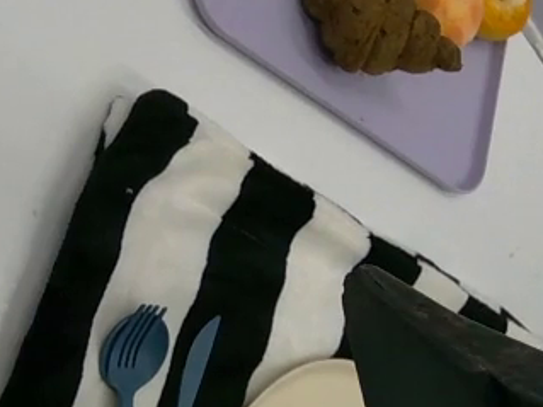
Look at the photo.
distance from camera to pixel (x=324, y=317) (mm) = 443
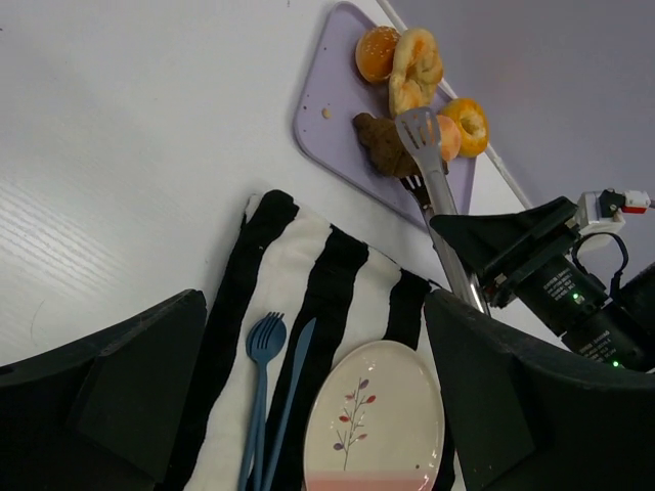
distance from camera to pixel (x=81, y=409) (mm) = 74
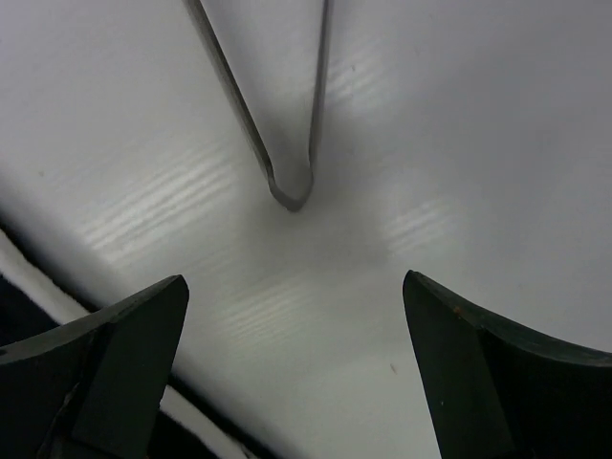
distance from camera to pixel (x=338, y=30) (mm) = 180
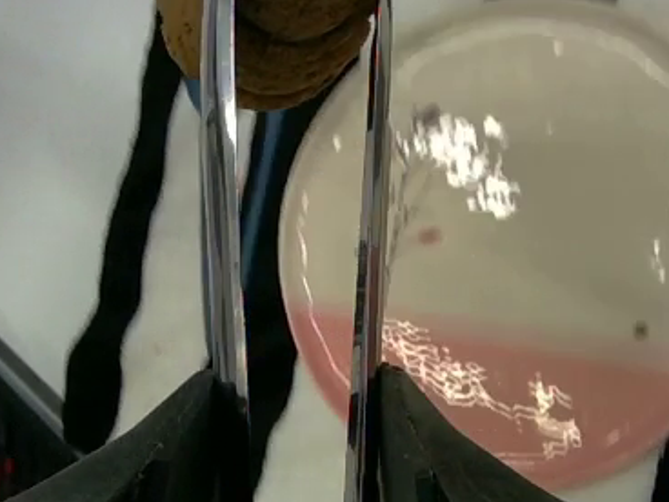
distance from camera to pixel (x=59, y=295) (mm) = 481
